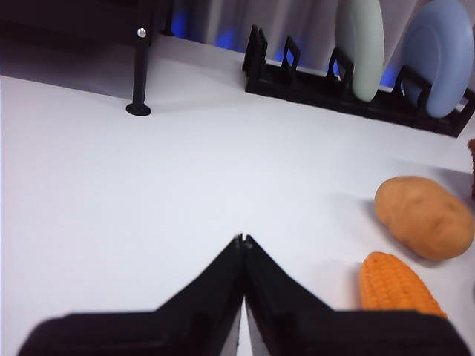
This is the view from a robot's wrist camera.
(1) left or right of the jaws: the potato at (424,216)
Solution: right
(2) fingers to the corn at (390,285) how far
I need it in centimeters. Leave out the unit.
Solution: 14.2
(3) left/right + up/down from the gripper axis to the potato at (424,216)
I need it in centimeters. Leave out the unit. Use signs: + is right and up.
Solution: [15.3, -5.9]
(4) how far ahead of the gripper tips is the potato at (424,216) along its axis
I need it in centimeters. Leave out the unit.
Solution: 14.2
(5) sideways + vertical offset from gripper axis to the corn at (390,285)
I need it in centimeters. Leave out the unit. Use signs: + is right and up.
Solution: [9.8, -7.4]
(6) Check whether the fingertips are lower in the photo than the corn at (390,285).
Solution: no
